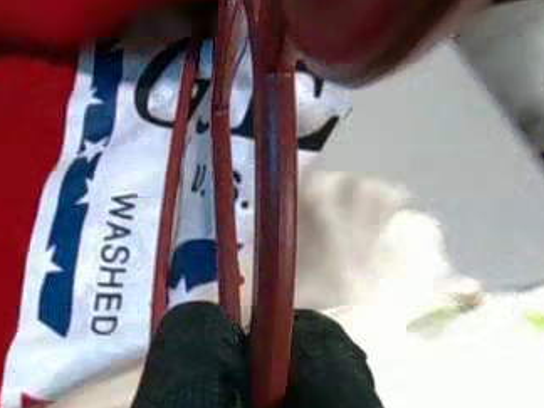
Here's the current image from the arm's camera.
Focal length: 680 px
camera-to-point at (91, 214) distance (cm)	21.9
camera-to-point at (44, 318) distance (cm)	21.6
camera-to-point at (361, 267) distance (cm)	41.0
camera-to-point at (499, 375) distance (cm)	42.4
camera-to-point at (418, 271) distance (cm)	44.7
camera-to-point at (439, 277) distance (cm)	46.1
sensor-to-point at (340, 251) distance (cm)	40.8
